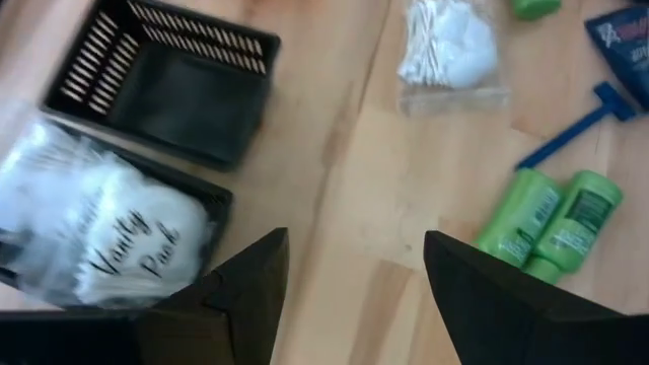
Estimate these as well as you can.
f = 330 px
<question>With the camera turning leftward, would whatever is at the centre of the current view leave the shot earlier or later than the white crinkly packet @ (101, 233)?</question>
<answer>earlier</answer>
<question>If the blue razor @ (573, 128) were nudged slightly to the right from the camera's view, would the blue razor @ (573, 128) and the white crinkly packet @ (101, 233) end up closer together or further apart?</question>
<answer>further apart</answer>
<question>Is the blue razor @ (573, 128) more or less of a hazard to an arm working on the right side of the view than to one on the left?</question>
<answer>more</answer>
<question>Going from the bottom of the image toward the top, which do you get to later: the blue razor @ (573, 128) or the white crinkly packet @ (101, 233)?</question>
<answer>the blue razor</answer>
